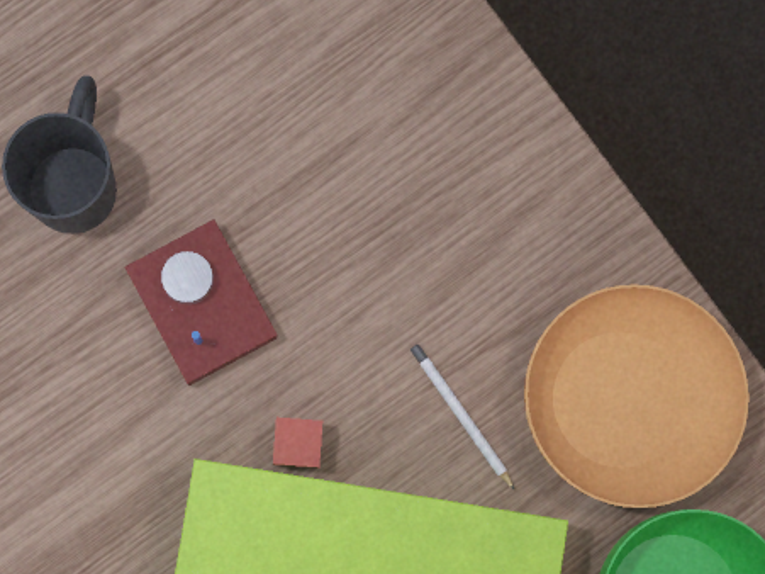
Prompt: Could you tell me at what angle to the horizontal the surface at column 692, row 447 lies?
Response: roughly 43 degrees

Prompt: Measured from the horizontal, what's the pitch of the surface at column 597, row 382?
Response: roughly 0 degrees

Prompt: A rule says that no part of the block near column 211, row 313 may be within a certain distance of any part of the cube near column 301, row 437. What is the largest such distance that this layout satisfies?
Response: roughly 5.0 cm

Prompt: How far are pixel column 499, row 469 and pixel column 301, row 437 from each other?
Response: roughly 14.3 cm

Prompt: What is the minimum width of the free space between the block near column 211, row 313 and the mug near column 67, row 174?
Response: roughly 3.8 cm

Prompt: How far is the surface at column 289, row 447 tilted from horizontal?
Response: roughly 0 degrees

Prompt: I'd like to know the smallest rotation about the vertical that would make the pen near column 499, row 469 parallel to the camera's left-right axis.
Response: roughly 55 degrees

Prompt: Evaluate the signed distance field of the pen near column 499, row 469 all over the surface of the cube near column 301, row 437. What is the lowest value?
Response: roughly 8.1 cm

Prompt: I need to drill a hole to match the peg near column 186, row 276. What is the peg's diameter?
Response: roughly 3.5 cm

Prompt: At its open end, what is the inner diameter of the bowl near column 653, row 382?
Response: roughly 14.7 cm

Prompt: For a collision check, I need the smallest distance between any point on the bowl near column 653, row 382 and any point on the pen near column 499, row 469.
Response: roughly 3.1 cm

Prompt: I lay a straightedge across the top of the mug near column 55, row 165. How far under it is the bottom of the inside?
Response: roughly 6.3 cm

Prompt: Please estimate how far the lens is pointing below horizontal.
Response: roughly 79 degrees

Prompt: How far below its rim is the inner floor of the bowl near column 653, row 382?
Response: roughly 3.8 cm

